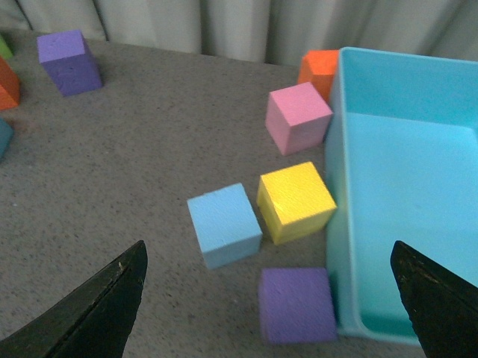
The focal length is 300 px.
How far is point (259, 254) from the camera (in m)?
0.329
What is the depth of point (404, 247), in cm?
9.5
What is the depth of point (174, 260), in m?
0.324
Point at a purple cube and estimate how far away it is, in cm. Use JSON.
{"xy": [296, 304], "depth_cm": 24.8}
